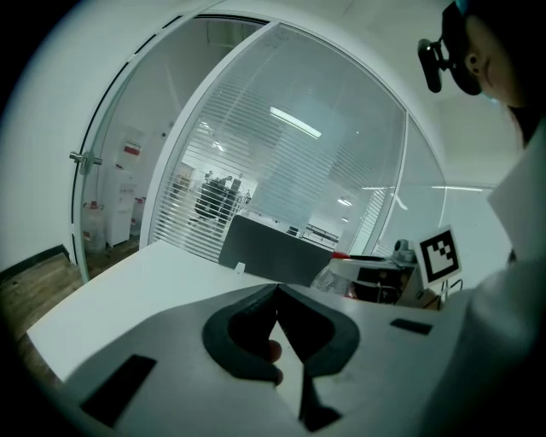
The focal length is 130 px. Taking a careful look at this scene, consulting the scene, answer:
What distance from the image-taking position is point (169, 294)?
271mm

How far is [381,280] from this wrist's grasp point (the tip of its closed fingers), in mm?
143

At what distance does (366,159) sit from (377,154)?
4.55 inches

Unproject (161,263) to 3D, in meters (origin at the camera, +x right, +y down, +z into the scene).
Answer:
(-0.407, 0.162, 0.360)

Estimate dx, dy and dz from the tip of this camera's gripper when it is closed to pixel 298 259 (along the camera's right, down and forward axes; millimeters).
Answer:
(102, 145, 479)

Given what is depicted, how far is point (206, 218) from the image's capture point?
0.541 meters

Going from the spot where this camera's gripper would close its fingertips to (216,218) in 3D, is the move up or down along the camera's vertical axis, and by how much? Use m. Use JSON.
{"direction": "up", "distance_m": 0.050}

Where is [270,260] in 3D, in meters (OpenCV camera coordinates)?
(-0.018, 0.193, 0.566)

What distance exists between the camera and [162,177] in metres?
0.446

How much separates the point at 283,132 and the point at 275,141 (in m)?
0.063

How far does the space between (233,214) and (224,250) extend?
16.6 cm

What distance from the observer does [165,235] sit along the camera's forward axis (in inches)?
19.80

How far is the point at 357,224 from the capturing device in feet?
2.328

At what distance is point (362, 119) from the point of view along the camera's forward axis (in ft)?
1.915

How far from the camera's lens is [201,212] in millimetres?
534

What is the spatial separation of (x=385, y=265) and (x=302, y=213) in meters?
0.517

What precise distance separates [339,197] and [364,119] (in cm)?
55.3

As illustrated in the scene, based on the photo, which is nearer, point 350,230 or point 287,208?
point 287,208

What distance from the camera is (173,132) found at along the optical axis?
0.414 meters

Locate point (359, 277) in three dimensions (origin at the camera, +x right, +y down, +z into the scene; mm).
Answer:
(119, 84, 152)

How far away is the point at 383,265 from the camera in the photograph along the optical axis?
139mm

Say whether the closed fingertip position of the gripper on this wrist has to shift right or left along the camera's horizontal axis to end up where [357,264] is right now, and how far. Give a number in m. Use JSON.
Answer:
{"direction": "right", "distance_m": 0.109}

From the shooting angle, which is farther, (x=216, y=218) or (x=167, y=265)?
(x=216, y=218)

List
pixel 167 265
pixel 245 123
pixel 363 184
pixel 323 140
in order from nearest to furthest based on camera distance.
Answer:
1. pixel 167 265
2. pixel 245 123
3. pixel 323 140
4. pixel 363 184

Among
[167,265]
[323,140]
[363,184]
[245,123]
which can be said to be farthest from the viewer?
[363,184]

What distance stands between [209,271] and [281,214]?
411mm
